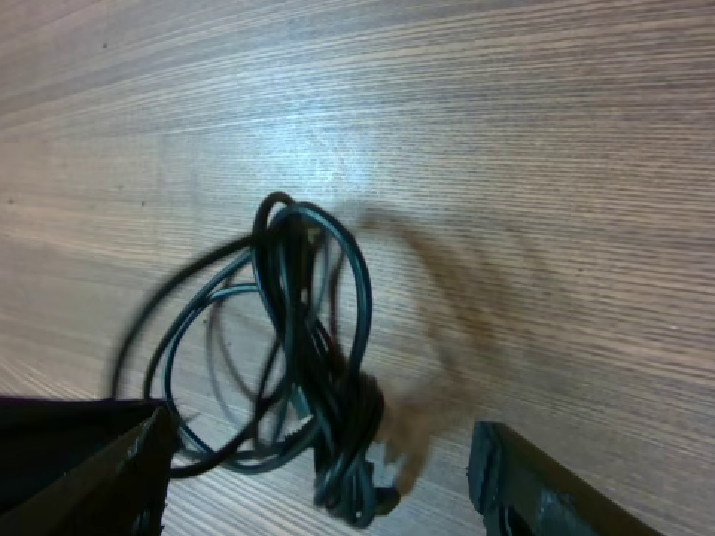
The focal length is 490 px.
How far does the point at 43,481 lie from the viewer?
0.144 meters

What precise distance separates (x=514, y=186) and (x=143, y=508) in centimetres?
19.8

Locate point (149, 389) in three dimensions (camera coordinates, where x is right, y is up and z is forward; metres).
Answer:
(-0.161, -0.094, 0.363)

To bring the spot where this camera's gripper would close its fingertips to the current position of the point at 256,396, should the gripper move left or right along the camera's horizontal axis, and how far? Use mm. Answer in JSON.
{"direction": "left", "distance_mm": 59}

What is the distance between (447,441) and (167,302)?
0.219 metres

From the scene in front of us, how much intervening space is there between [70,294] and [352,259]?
0.976 ft

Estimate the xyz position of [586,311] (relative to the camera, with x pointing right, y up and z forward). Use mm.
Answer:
(99, -19, 215)

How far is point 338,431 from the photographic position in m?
0.225

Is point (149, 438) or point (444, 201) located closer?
point (149, 438)

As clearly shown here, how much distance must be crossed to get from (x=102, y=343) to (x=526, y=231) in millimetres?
344

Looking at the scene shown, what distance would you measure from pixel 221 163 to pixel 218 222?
39mm

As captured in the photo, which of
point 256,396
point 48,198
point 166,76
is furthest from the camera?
point 48,198

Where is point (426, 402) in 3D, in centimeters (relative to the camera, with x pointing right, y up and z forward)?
(3.5, -7.0, 25.3)

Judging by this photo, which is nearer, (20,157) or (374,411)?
(374,411)

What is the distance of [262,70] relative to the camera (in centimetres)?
29.4

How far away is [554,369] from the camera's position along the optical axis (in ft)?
0.728

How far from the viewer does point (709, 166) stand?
0.192 metres

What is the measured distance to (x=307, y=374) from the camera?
22.3 centimetres

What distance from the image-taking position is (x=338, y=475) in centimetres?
22.3

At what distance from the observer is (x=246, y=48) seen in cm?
29.9

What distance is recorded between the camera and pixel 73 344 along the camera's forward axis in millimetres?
412

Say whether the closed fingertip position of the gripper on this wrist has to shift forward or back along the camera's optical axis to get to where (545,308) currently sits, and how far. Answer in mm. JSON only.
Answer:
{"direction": "forward", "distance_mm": 128}

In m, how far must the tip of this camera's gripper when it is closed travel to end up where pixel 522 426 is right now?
0.163

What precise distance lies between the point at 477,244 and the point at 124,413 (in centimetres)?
16.9

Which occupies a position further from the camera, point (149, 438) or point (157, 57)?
point (157, 57)

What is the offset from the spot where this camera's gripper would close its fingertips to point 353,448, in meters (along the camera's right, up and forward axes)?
(0.004, -0.049, 0.129)

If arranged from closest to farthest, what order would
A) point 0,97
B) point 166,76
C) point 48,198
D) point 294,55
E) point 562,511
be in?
point 562,511
point 294,55
point 166,76
point 48,198
point 0,97
